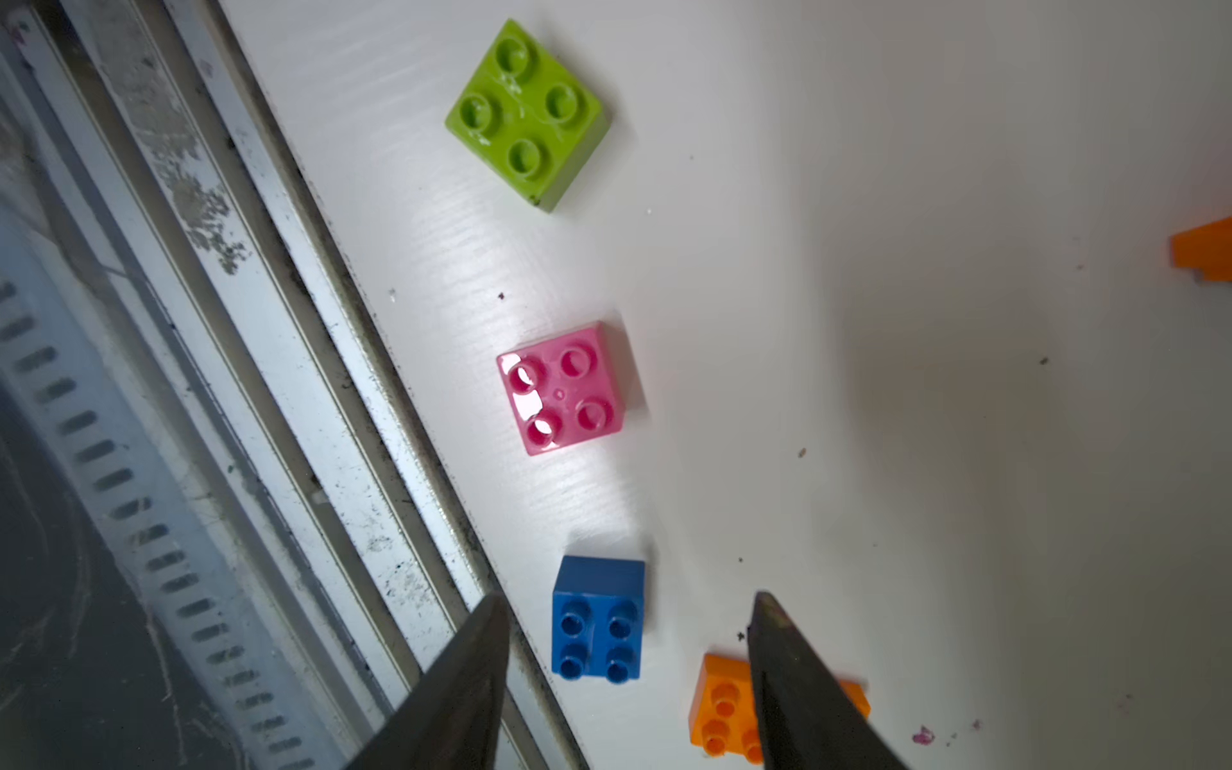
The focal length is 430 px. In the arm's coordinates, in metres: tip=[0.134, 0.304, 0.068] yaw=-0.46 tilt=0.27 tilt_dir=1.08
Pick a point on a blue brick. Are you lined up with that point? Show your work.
Blue brick: at (600, 586)
Where the gripper would land: (623, 486)
Offset right in the image ~ -0.007 m
Offset up in the image ~ -0.028 m
Image right, in the arm's axes = (cos(yaw), sin(yaw)) = (cos(-0.46), sin(-0.46)) = (0.896, -0.444)
Image up, in the arm's axes = (-sin(yaw), cos(yaw)) = (0.444, 0.896)
Move = offset right * image right + offset up * image up = -0.007 * (0.896, -0.444) + (-0.028) * (0.444, 0.896) = (-0.019, -0.022) m
New position = tip + move = (0.134, 0.304) + (-0.019, -0.022) = (0.115, 0.282) m
Distance to move = sqrt((-0.019)**2 + (-0.022)**2) = 0.029 m
Lined up (within 0.02 m)? 0.029 >= 0.02, so no
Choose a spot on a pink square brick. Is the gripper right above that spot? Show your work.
Pink square brick: at (558, 378)
Where the gripper would land: (623, 486)
Offset right in the image ~ -0.020 m
Offset up in the image ~ 0.043 m
Image right, in the arm's axes = (cos(yaw), sin(yaw)) = (cos(-0.46), sin(-0.46)) = (0.896, -0.444)
Image up, in the arm's axes = (-sin(yaw), cos(yaw)) = (0.444, 0.896)
Move = offset right * image right + offset up * image up = -0.020 * (0.896, -0.444) + 0.043 * (0.444, 0.896) = (0.001, 0.047) m
New position = tip + move = (0.134, 0.304) + (0.001, 0.047) = (0.135, 0.351) m
Distance to move = sqrt(0.001**2 + 0.047**2) = 0.047 m
Lined up (within 0.02 m)? 0.047 >= 0.02, so no
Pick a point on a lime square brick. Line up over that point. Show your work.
Lime square brick: at (528, 119)
Where the gripper would land: (623, 486)
Offset right in the image ~ -0.028 m
Offset up in the image ~ 0.112 m
Image right, in the arm's axes = (cos(yaw), sin(yaw)) = (cos(-0.46), sin(-0.46)) = (0.896, -0.444)
Image up, in the arm's axes = (-sin(yaw), cos(yaw)) = (0.444, 0.896)
Move = offset right * image right + offset up * image up = -0.028 * (0.896, -0.444) + 0.112 * (0.444, 0.896) = (0.025, 0.113) m
New position = tip + move = (0.134, 0.304) + (0.025, 0.113) = (0.159, 0.417) m
Distance to move = sqrt(0.025**2 + 0.113**2) = 0.116 m
Lined up before moving (within 0.02 m)? 0.116 >= 0.02, so no
